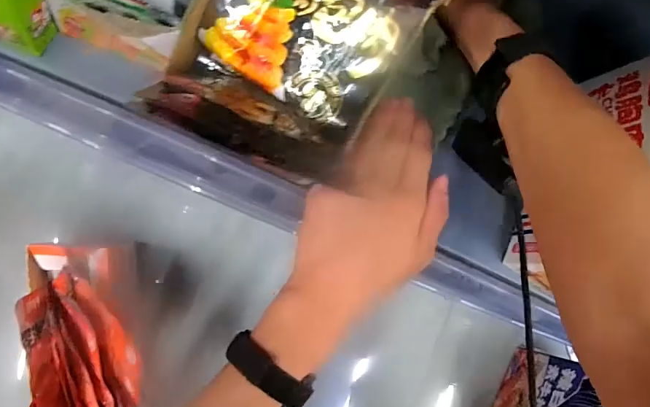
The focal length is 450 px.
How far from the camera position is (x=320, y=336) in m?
0.292

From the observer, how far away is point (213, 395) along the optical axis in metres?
0.270

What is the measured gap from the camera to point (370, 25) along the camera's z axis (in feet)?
0.769

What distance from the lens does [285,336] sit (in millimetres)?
286

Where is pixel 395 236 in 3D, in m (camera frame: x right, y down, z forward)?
(0.047, 0.022, 0.294)

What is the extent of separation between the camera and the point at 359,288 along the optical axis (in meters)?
0.295

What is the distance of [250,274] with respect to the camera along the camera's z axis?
1.478 feet

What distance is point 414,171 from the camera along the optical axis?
12.08 inches

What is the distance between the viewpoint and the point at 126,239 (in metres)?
0.450

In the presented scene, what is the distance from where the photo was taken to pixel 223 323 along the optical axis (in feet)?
1.463
